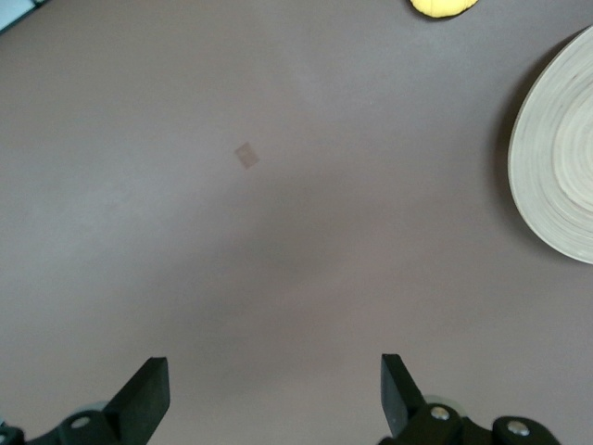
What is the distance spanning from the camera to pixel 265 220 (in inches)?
20.09

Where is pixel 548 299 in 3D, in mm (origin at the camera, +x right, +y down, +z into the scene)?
(351, 104, 503)

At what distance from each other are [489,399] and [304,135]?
498 mm

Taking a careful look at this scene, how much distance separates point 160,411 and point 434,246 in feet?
1.422

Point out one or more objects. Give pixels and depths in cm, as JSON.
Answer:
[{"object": "plate", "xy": [565, 177], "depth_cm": 43.4}]

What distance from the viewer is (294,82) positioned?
1.488 feet

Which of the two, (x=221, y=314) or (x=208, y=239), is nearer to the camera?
(x=208, y=239)

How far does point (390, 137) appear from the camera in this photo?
46.0 cm

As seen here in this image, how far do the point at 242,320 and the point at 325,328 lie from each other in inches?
5.16

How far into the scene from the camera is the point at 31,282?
1.921ft

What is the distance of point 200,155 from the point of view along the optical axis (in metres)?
0.493

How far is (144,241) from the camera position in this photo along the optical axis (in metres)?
0.542

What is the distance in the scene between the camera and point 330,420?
606mm

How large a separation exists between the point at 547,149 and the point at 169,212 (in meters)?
0.501

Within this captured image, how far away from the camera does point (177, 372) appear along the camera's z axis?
0.609 meters

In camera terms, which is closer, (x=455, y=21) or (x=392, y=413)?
(x=392, y=413)

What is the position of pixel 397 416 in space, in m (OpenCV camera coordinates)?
(0.034, 0.066, 0.124)

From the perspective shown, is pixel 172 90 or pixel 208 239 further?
pixel 208 239
